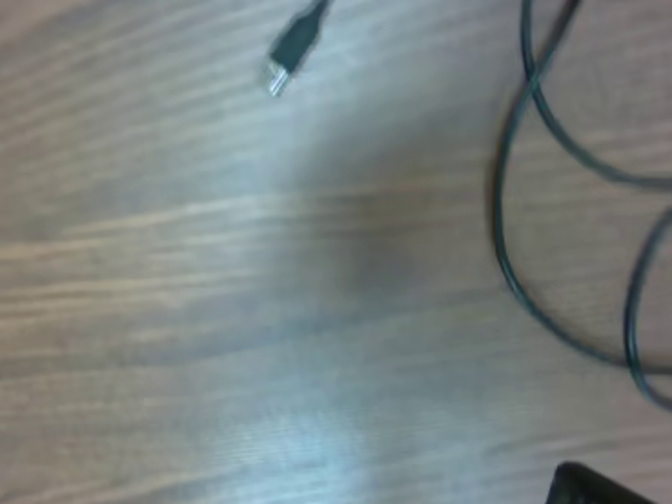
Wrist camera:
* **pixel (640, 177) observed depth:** 30.9 cm
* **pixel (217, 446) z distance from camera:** 35.1 cm
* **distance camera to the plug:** 29.4 cm
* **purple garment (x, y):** not in the image
